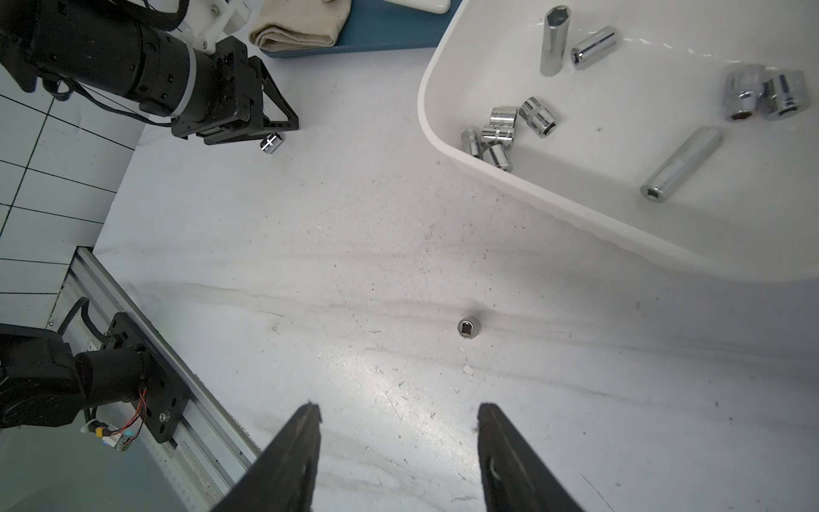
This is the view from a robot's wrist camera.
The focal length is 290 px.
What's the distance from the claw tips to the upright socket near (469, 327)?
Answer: It measures 13.7cm.
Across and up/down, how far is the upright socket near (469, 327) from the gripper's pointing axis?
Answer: It's 5.3cm to the right and 5.7cm down in the gripper's frame.
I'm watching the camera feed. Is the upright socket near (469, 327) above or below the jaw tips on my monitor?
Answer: In the image, the upright socket near (469, 327) is above the jaw tips.
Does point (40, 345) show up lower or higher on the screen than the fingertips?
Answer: Point (40, 345) is higher in the photo.
